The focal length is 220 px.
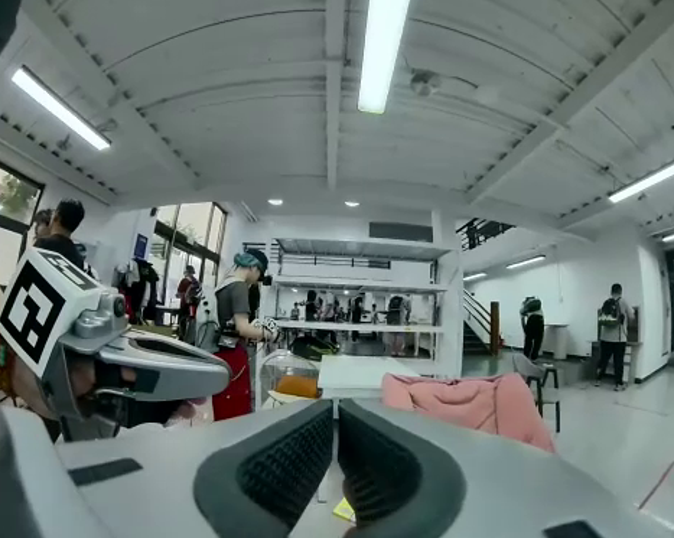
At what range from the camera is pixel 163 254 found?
474.4 centimetres

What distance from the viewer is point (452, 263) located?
2335 mm

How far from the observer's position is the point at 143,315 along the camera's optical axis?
336.3cm

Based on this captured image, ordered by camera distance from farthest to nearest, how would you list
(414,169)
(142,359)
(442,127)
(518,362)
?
(414,169) > (442,127) > (518,362) > (142,359)

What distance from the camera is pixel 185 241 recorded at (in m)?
5.57

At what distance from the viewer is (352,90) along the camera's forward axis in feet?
5.30

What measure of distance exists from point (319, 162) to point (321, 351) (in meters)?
2.24

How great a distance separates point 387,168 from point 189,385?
2.99 metres

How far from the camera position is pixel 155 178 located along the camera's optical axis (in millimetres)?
2692

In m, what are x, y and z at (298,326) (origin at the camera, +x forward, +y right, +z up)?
(1.970, -0.367, -0.538)

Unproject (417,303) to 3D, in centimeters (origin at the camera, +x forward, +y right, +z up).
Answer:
(494.9, 192.4, -80.3)

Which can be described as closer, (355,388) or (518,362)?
(355,388)

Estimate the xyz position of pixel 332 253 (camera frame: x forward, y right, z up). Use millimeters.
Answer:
(2792, -56, 205)

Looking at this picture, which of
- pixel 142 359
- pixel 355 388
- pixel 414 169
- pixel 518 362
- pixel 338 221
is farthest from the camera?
pixel 338 221

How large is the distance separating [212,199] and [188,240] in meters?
3.72

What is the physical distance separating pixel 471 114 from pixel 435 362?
2693mm

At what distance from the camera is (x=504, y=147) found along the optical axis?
192.9 centimetres

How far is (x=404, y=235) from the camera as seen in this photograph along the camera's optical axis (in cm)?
709.1

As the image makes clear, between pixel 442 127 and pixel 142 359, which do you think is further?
pixel 442 127

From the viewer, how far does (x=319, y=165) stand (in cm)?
270.6

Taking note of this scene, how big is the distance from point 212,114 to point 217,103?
17.6 centimetres

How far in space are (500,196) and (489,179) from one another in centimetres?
77.0

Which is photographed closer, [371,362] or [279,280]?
[371,362]
